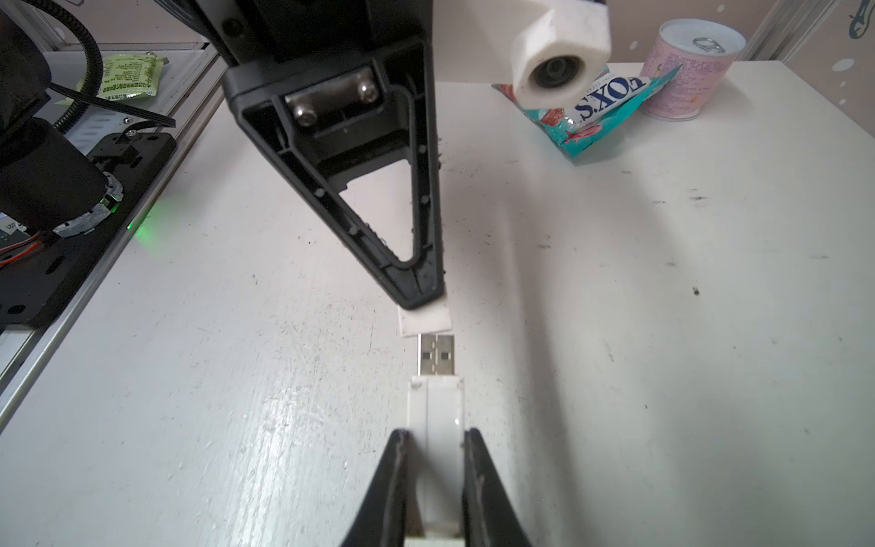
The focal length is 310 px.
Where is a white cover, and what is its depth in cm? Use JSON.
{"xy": [425, 322], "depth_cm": 10.3}
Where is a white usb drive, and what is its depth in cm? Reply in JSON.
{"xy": [434, 403], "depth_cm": 9.5}
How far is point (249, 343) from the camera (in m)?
0.21
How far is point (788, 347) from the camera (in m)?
0.20
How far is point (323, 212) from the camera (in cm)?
9.9
